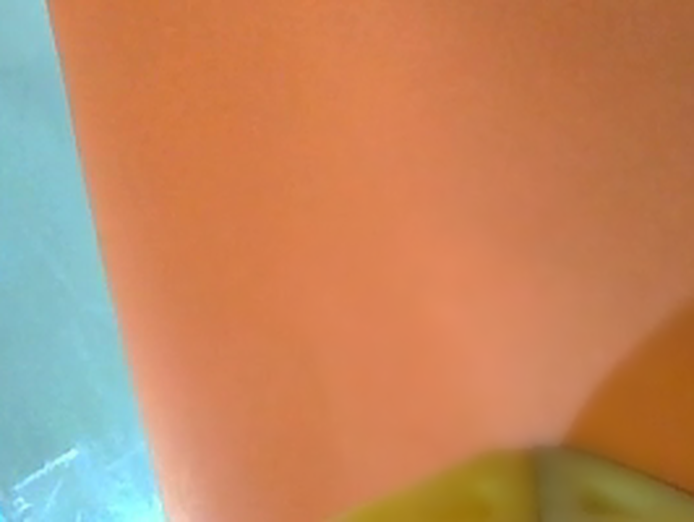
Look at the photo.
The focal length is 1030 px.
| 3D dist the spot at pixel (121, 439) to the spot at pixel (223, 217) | 74 millimeters. |
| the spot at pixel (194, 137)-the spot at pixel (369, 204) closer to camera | The spot at pixel (369, 204). |
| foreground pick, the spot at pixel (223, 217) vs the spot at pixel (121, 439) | The spot at pixel (223, 217). |
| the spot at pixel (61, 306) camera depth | 184 millimeters. |
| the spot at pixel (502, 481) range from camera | 84 millimeters. |
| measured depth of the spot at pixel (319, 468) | 127 millimeters. |
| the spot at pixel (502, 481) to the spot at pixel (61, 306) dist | 116 millimeters. |
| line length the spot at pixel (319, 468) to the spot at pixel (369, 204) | 42 millimeters. |
